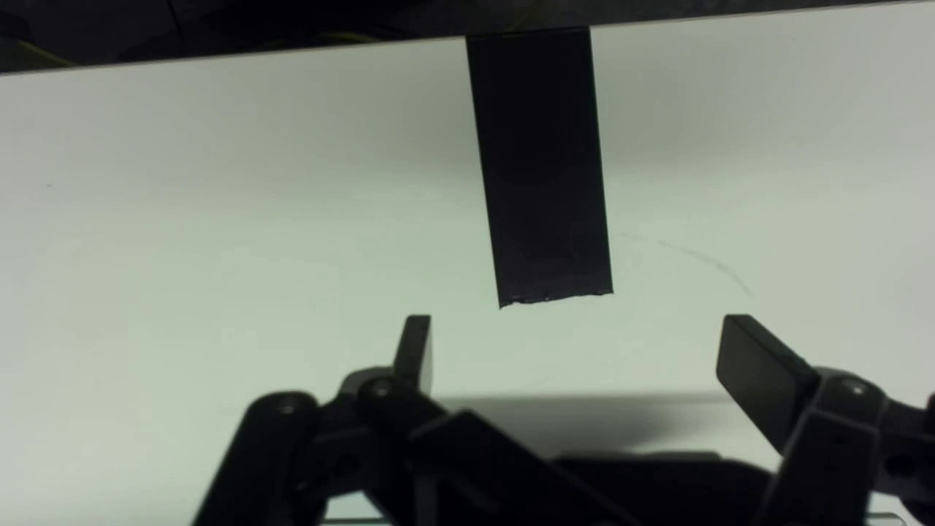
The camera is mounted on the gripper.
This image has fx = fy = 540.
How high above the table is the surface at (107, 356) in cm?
0.0 centimeters
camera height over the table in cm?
22.5 centimeters
